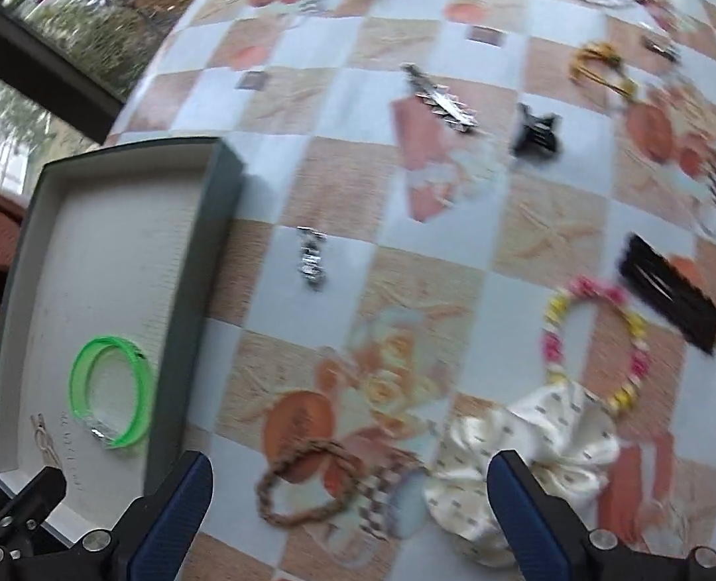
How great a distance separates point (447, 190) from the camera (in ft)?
0.755

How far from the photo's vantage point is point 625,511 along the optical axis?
0.163 meters

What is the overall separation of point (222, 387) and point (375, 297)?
10.6cm

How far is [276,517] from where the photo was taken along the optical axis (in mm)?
202

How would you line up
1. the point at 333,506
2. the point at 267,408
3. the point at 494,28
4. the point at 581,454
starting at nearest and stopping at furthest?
the point at 581,454
the point at 333,506
the point at 267,408
the point at 494,28

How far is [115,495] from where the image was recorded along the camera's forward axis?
8.89 inches

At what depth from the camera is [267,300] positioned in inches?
9.36

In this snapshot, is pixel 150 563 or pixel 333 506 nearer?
pixel 150 563

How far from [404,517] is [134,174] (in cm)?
31.2

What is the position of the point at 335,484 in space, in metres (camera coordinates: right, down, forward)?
(-0.012, 0.105, 0.203)

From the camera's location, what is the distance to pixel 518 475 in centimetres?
9.0

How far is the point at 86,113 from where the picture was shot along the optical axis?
619 millimetres

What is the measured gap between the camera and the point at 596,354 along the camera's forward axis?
0.189 m

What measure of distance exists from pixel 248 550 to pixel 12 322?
0.285 metres

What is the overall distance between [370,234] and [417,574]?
19.4 centimetres

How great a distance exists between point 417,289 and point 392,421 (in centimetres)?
7.2

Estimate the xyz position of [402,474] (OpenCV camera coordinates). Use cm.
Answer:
(2.4, 9.5, 19.7)

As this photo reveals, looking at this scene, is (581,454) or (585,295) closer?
(581,454)

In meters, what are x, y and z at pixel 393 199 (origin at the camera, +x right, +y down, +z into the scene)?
(0.021, -0.054, 0.236)

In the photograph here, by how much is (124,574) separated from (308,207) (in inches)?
8.65

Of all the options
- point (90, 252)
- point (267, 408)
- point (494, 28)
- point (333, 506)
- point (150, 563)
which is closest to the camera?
point (150, 563)

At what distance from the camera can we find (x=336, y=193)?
9.66 inches
